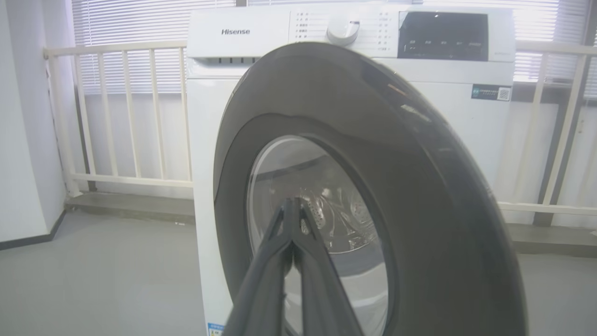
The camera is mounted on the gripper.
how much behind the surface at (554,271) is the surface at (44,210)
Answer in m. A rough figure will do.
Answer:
0.2
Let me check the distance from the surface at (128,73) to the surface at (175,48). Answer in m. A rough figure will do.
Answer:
0.4
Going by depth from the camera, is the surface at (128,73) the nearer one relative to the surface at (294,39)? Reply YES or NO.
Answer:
NO
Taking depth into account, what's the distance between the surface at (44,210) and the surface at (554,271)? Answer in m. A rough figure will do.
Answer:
2.6
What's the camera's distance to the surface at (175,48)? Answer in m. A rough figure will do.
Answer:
1.3
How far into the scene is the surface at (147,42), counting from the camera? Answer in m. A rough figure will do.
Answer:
1.3
